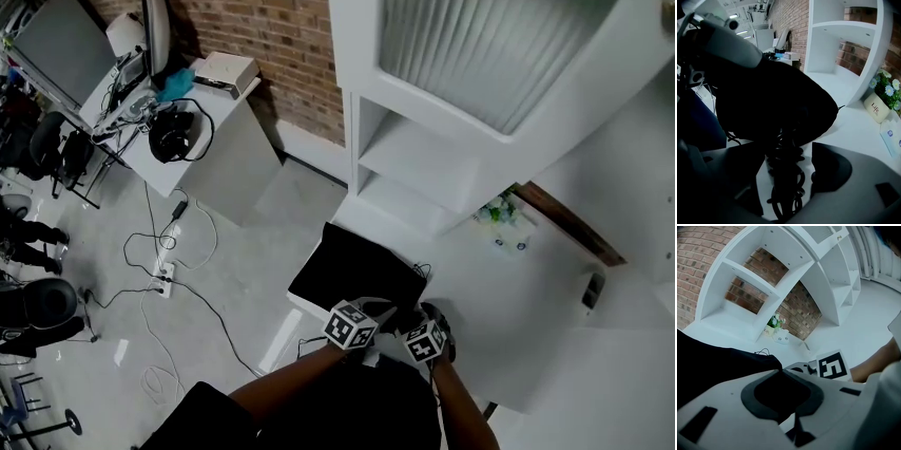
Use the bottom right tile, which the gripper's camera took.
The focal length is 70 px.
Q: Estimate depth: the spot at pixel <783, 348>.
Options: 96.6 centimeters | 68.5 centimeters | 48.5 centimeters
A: 48.5 centimeters
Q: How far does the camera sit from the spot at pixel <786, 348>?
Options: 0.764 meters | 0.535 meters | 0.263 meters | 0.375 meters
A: 0.535 meters
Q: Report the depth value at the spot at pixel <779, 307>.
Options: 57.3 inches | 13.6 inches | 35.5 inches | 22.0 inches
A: 22.0 inches
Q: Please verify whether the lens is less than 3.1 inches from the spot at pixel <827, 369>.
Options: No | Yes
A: No
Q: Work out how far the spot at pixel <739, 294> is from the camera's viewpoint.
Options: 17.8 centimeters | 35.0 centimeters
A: 35.0 centimeters
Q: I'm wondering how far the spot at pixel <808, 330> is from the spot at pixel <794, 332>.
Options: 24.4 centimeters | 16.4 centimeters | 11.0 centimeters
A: 24.4 centimeters
